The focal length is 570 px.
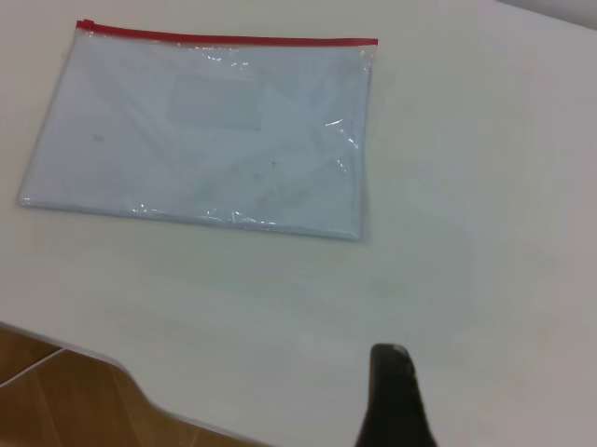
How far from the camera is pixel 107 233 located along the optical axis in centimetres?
50.5

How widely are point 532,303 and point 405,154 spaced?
0.603 ft

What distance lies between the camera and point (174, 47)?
613 millimetres

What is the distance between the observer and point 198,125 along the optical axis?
1.860ft

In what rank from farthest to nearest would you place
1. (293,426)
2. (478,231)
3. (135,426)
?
(135,426)
(478,231)
(293,426)

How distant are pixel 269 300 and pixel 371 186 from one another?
0.504ft

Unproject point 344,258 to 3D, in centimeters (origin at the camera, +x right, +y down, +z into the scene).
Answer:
(4.6, 2.7, 51.0)

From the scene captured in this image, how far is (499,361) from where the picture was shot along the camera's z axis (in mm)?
477

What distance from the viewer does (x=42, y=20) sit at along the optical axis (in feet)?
2.024

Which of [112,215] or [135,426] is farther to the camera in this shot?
[135,426]

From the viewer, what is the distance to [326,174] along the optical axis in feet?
1.808

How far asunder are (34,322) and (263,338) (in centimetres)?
18.5

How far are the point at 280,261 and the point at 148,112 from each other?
0.683 feet

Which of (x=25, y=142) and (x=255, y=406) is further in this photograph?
(x=25, y=142)

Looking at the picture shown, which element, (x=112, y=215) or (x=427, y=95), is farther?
(x=427, y=95)

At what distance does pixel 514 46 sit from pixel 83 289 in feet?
1.739

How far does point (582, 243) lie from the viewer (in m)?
0.538

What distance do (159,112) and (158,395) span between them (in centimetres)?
28.0

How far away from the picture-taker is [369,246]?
518 mm

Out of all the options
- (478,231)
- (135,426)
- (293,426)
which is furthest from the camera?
(135,426)

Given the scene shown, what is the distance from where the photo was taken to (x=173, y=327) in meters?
0.469

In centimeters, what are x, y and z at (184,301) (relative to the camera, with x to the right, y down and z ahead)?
(-9.2, 6.2, 48.0)

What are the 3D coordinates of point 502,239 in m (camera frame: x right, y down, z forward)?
(0.194, 0.011, 0.532)
